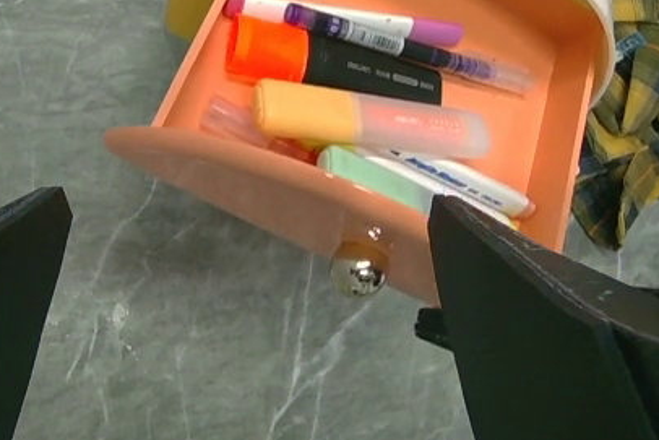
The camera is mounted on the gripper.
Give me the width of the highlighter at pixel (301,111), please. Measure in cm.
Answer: Around 2.2 cm across.
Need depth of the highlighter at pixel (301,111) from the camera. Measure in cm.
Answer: Roughly 25.3 cm from the viewpoint.
